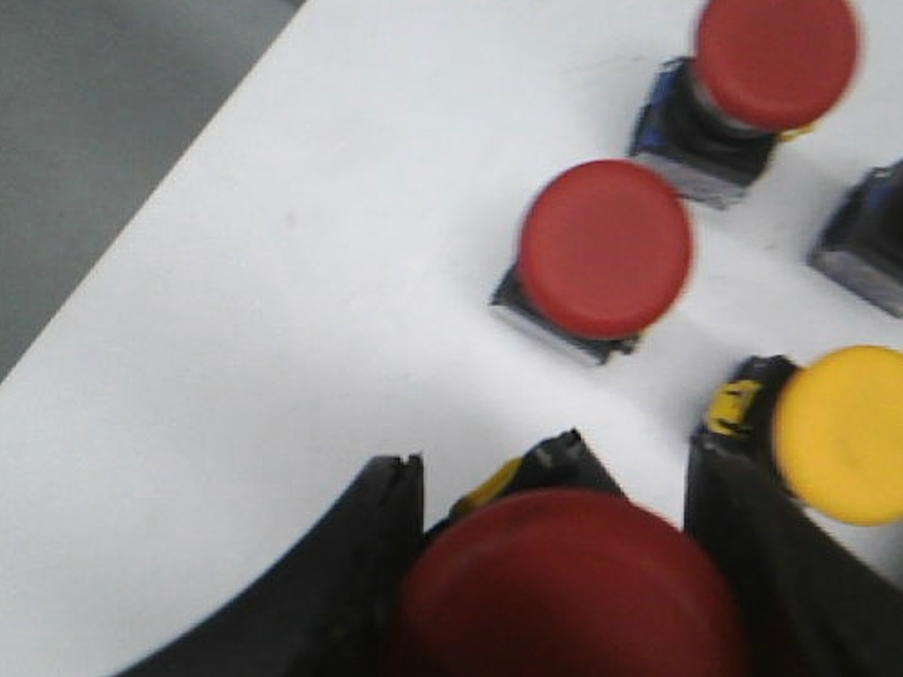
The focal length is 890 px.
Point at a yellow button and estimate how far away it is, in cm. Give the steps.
Position in the image: (864, 420)
Edges: (864, 346), (864, 524)
Span in pixels = 524 - 346 = 178 px
Actual span ≈ 3.7 cm
Depth = focal length · actual span / span in pixels = 890 · 3.7 / 178 = 18.5 cm
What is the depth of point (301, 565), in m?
0.091
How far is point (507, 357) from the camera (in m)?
0.256
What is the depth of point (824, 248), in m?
0.256
